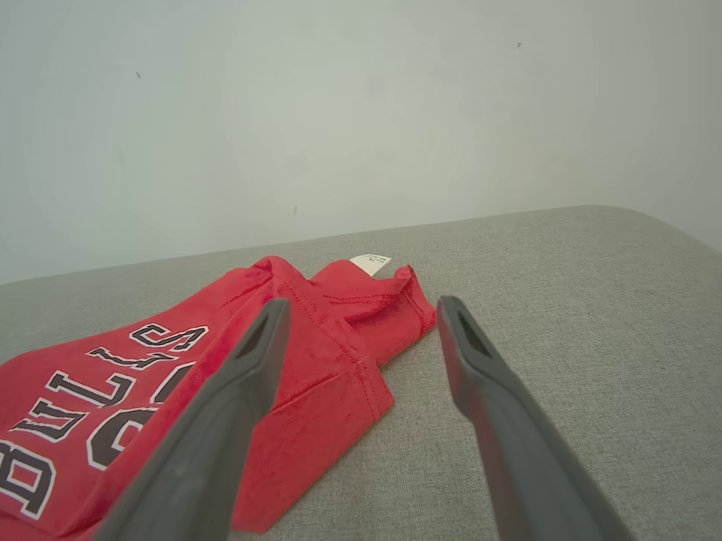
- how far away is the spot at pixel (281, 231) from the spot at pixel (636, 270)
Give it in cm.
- 53.7 centimetres or so.
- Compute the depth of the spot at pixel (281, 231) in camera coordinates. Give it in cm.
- 68.0 centimetres.
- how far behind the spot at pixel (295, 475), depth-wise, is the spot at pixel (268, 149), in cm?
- Estimated 43.7 centimetres.
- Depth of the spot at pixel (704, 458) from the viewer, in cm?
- It's roughly 16.8 centimetres from the lens.
